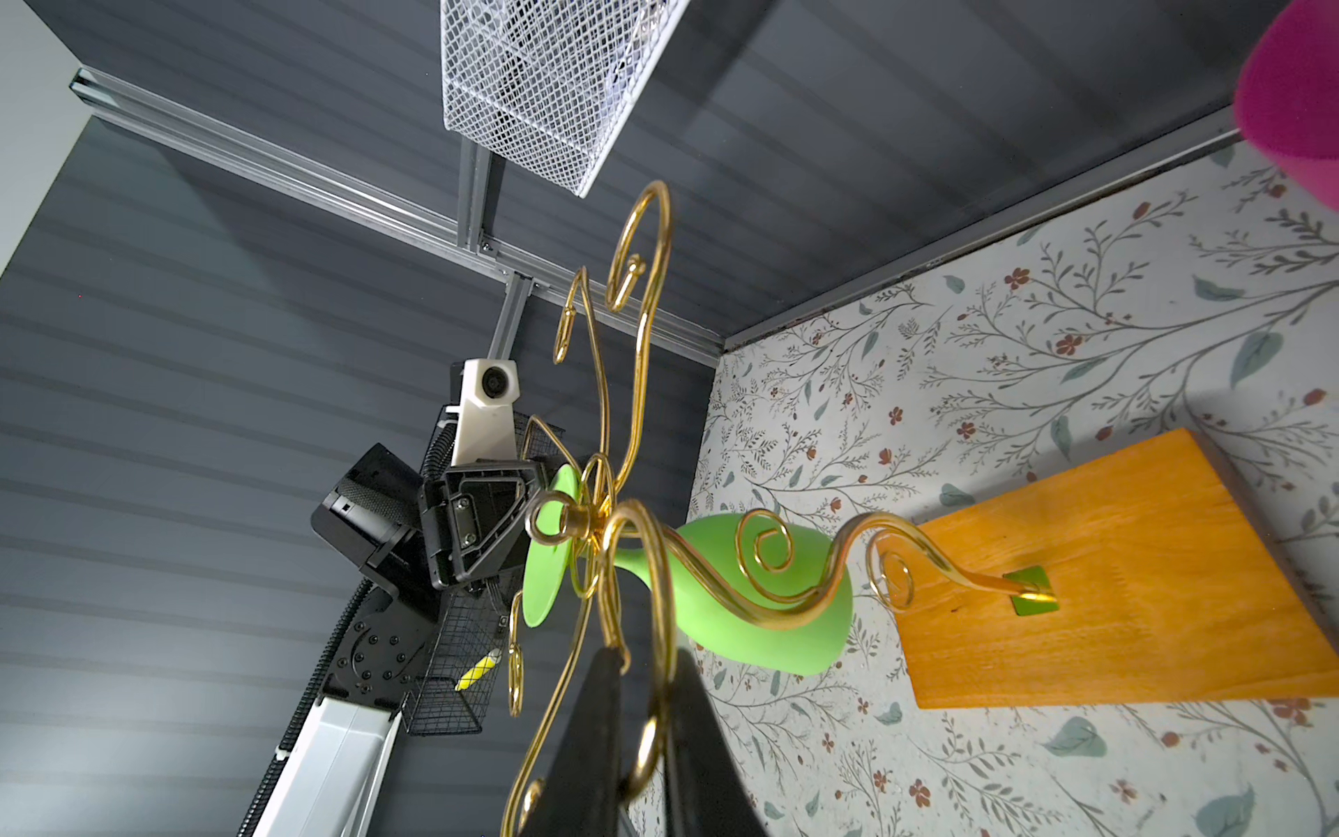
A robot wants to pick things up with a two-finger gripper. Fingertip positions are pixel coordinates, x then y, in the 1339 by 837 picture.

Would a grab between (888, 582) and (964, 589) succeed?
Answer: No

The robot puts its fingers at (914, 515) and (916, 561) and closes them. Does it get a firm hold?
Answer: Yes

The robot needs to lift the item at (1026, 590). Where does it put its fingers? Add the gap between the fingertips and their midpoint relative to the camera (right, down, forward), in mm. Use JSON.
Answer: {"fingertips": [[913, 512], [916, 565]], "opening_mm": 30, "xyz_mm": [164, 74, 285]}

